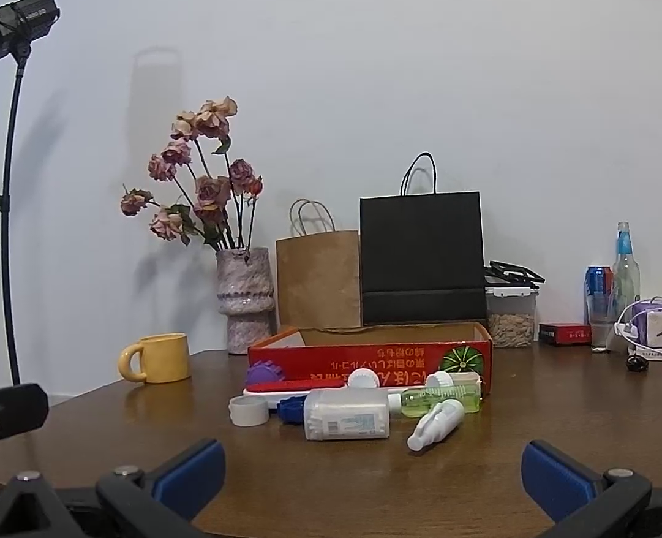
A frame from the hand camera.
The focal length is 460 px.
Q1. which one closer to camera, the point at (428, 407) or the point at (626, 184)? Format: JSON
A1. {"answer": "point at (428, 407)"}

Q2. I'd like the distance from the camera to the point at (432, 176). In millimeters, please. Format: JSON
A2. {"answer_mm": 1023}

Q3. Judging from the image, how far is the point at (626, 184) from the point at (146, 428)? In millimeters, please. Format: JSON
A3. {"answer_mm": 1081}

